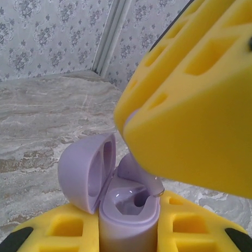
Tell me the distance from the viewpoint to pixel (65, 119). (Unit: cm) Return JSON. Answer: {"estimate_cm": 46.8}
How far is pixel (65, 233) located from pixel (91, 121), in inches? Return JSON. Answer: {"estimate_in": 17.1}
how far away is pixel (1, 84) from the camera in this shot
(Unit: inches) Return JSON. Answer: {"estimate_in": 18.8}
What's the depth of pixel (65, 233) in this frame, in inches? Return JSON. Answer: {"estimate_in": 2.8}
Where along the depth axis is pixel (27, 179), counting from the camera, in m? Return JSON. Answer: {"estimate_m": 0.316}
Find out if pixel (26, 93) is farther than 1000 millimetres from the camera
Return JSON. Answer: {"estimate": false}
